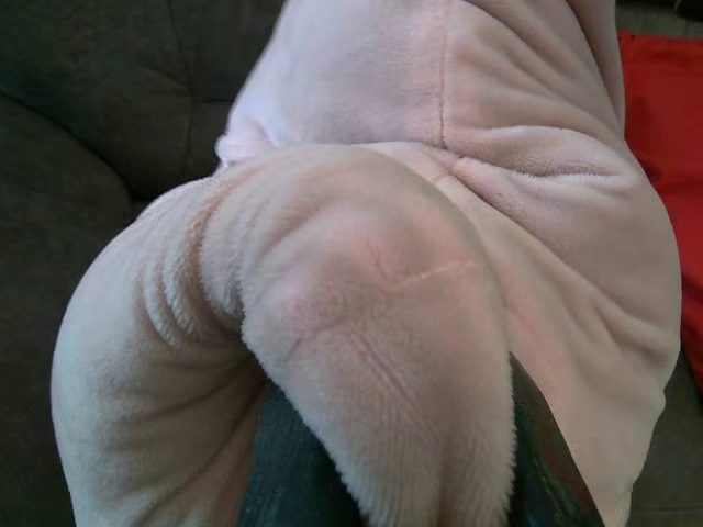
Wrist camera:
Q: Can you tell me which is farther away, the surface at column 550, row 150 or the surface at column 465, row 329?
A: The surface at column 550, row 150.
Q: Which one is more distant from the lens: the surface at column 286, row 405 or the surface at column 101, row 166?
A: The surface at column 101, row 166.
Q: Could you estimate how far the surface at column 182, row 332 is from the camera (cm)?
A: 7.1 cm.
